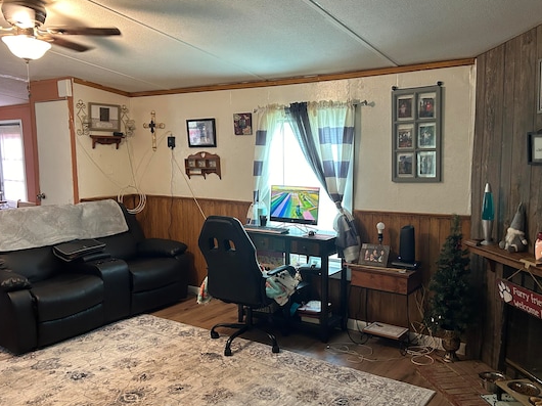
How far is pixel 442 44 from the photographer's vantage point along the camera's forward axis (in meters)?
2.99

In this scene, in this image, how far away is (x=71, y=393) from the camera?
293cm

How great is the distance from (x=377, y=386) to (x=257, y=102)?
277 centimetres

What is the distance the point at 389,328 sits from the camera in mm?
3641

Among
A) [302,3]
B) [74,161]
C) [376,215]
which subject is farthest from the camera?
[74,161]

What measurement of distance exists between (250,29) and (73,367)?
8.75 feet

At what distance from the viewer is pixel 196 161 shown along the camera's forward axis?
194 inches

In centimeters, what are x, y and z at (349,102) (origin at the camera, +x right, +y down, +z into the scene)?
(66, -84, 381)

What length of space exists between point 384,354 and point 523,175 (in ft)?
5.41

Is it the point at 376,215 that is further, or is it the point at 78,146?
the point at 78,146

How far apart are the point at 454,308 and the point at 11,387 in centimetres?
303

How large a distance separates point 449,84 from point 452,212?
0.96 metres

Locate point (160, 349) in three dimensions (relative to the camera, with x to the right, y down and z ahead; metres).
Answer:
(-0.87, 1.15, 3.58)

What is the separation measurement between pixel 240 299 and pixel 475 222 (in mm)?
1826

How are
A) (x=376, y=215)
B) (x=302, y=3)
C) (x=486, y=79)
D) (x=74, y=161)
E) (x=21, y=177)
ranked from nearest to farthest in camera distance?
(x=302, y=3) → (x=486, y=79) → (x=376, y=215) → (x=74, y=161) → (x=21, y=177)

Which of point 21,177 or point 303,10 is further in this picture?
point 21,177

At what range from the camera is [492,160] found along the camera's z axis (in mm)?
3095

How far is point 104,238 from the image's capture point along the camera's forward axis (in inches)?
183

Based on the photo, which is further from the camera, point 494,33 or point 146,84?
point 146,84

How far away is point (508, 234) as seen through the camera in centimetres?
280

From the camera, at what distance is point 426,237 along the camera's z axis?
3.57 metres

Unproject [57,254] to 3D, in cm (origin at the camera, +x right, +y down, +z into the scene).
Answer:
(-190, 46, 409)

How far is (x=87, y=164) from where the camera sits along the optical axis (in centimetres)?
496
